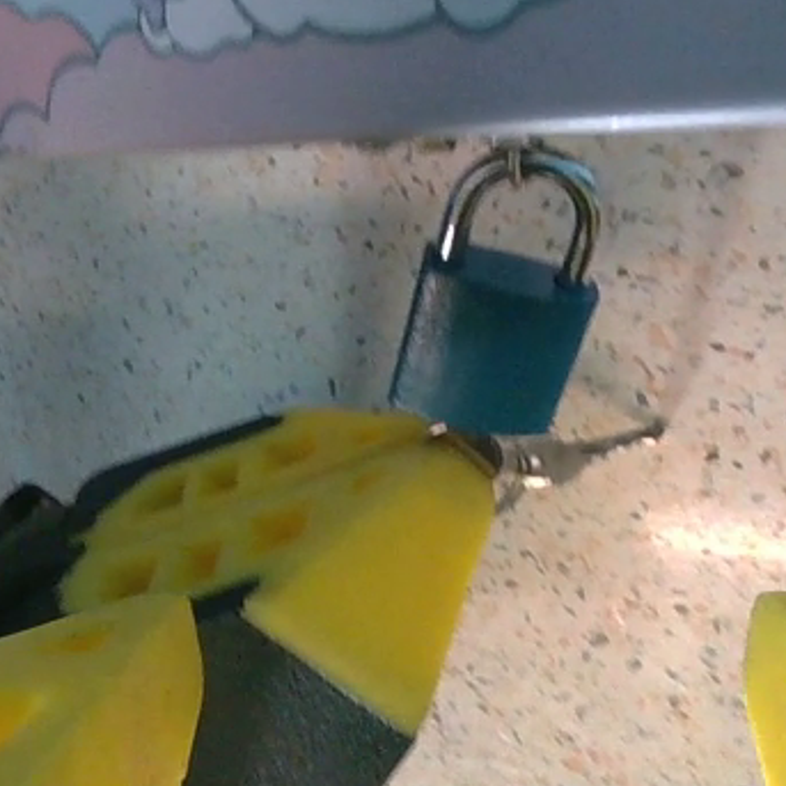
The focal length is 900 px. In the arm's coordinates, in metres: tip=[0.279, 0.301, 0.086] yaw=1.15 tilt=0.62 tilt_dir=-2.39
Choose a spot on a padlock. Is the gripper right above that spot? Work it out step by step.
Padlock: at (493, 340)
Going straight down, the gripper lands at: (710, 423)
Offset right in the picture ≈ -0.017 m
Offset up in the picture ≈ 0.023 m
Picture right, in the arm's axes = (cos(yaw), sin(yaw)) = (cos(1.15), sin(1.15)) = (0.408, 0.913)
Picture up, in the arm's axes = (-sin(yaw), cos(yaw)) = (-0.913, 0.408)
Move = offset right × picture right + offset up × picture up = -0.017 × (0.408, 0.913) + 0.023 × (-0.913, 0.408) = (-0.028, -0.006) m
Goal = tip + move = (0.279, 0.301) + (-0.028, -0.006) = (0.251, 0.295) m
Length of the move = √((-0.028)² + (-0.006)²) = 0.029 m
Lined up (within 0.02 m)? 0.029 ≥ 0.02, so no
